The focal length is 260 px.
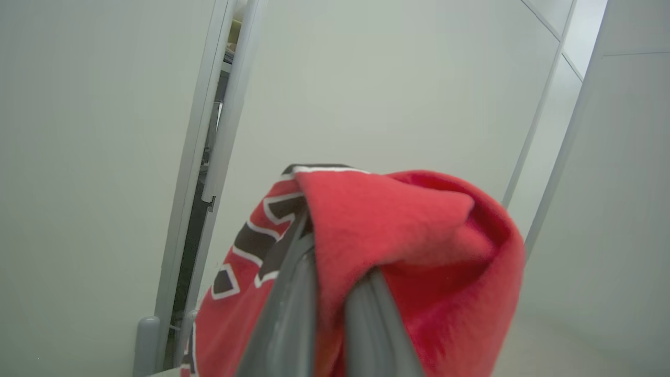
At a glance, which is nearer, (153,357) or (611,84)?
(153,357)

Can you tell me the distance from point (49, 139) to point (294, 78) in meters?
0.404

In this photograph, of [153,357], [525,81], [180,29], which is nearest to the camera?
[180,29]

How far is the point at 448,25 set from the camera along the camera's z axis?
0.664m

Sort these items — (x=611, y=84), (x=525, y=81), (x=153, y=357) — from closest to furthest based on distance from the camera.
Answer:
(x=153, y=357)
(x=611, y=84)
(x=525, y=81)

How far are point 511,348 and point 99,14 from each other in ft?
3.002

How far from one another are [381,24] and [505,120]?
2.105 feet

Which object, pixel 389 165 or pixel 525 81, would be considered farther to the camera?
pixel 525 81

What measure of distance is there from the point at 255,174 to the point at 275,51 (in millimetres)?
243

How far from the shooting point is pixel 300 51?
0.503 meters

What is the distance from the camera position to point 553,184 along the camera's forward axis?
799 mm

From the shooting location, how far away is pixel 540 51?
2.968ft

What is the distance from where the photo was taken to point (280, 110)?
0.520m

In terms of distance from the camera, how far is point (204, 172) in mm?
486

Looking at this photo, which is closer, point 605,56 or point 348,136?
point 348,136

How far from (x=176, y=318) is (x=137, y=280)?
0.129 metres

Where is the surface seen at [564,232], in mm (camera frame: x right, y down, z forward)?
(718, 142, 768)

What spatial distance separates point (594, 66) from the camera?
0.757 metres

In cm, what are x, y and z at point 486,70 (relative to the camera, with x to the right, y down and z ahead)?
(47.7, -36.2, 78.6)

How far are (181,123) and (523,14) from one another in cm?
105.4

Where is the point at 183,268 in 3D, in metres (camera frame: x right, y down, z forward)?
(-0.307, 0.168, 0.520)

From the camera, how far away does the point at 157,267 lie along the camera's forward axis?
19.20 inches

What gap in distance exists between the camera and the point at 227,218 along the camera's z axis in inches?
20.97
